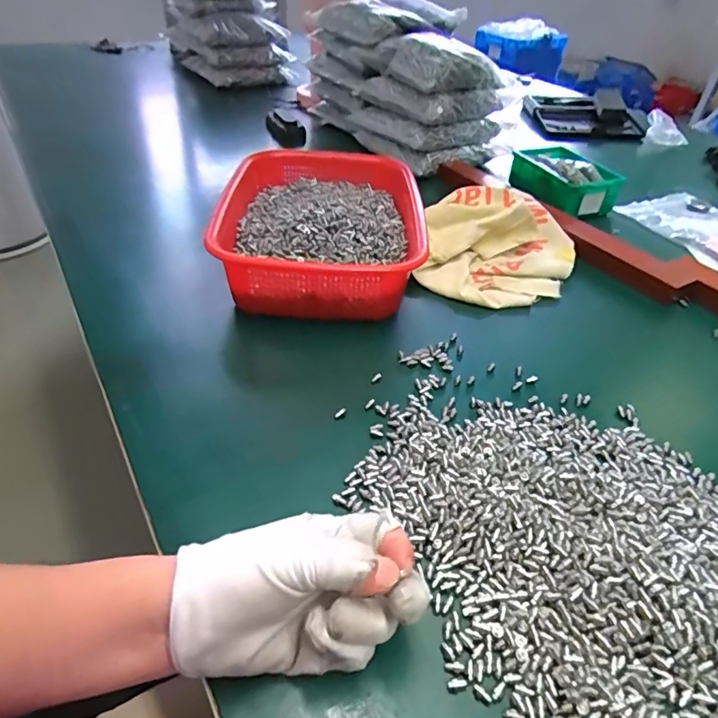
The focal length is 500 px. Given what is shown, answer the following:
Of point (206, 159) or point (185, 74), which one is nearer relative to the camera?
point (185, 74)

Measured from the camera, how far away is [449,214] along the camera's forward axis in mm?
578

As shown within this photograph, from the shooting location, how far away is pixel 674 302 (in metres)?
0.55

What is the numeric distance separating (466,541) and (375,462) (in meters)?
0.08

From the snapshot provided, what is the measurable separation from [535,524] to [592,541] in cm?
3.4

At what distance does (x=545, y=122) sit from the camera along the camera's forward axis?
1.03 meters

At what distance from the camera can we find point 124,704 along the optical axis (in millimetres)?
419

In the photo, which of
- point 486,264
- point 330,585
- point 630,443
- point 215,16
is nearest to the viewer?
point 330,585

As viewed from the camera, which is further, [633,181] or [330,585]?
[633,181]

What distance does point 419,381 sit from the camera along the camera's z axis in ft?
1.40

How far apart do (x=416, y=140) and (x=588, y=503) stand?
1.976 feet

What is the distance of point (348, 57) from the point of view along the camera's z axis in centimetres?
79.0

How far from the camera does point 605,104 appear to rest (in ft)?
3.56

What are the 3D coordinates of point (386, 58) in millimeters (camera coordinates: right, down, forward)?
(43, -465, 771)

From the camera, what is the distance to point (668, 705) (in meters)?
0.25

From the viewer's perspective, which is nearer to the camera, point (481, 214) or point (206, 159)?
point (481, 214)

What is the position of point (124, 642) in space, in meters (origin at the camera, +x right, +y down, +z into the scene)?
(-0.112, 0.135, 0.238)

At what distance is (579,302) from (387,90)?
48.9 cm

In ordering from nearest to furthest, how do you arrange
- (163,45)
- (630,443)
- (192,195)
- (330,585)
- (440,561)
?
(330,585), (440,561), (630,443), (163,45), (192,195)

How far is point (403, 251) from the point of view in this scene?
51.8 centimetres

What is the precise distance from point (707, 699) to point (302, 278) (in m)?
0.39

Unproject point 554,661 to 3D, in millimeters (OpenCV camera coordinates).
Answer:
(103, 159, 262)

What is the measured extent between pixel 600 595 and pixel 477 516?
0.08 m
